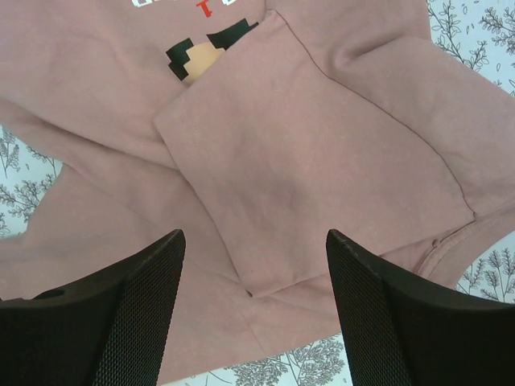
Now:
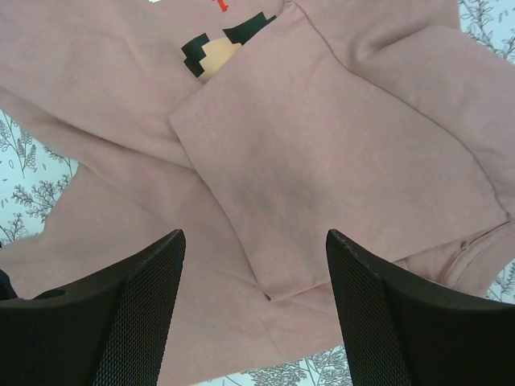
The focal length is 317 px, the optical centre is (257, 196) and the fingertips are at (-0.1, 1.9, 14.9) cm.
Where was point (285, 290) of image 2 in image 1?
[267, 287]
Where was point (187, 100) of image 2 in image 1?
[172, 102]
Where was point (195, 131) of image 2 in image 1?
[180, 133]
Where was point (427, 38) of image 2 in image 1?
[401, 47]
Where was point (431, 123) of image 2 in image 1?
[404, 128]
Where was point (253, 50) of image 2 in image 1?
[235, 55]
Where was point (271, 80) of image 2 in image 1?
[253, 84]
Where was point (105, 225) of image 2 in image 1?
[90, 225]
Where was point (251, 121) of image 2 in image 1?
[234, 124]
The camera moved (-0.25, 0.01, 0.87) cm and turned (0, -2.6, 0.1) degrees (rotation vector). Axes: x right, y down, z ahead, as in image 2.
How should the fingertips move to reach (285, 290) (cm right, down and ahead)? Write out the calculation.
Match in image 1: (267, 287)
Lens distortion: small
With the camera's turn undone = (267, 287) rotated by (0, 2.6, -0.1) degrees = (282, 287)
Parallax in x = 282 - 285 = -3 px, too small to triangulate
Estimated depth ≈ 25.6 cm
Right of the camera = (x - centre x) × depth / focal length = (285 - 257) × 25.6 / 317 = 2.3 cm
Down from the camera = (y - centre y) × depth / focal length = (290 - 196) × 25.6 / 317 = 7.6 cm
From the fingertips = (right, down, depth) - fingertips = (2.3, 7.6, 25.6) - (-0.1, 1.9, 14.9) = (2.4, 5.7, 10.7) cm
Between the fingers? no
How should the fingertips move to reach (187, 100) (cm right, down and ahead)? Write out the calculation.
Match in image 1: (172, 102)
Lens distortion: small
With the camera's turn undone = (172, 102) rotated by (0, 2.6, -0.1) degrees = (187, 103)
Parallax in y = 103 - 100 = 3 px, too small to triangulate
Estimated depth ≈ 22.6 cm
Right of the camera = (x - centre x) × depth / focal length = (187 - 257) × 22.6 / 317 = -5.0 cm
Down from the camera = (y - centre y) × depth / focal length = (100 - 196) × 22.6 / 317 = -6.8 cm
From the fingertips = (right, down, depth) - fingertips = (-5.0, -6.8, 22.6) - (-0.1, 1.9, 14.9) = (-4.9, -8.7, 7.7) cm
Between the fingers? no
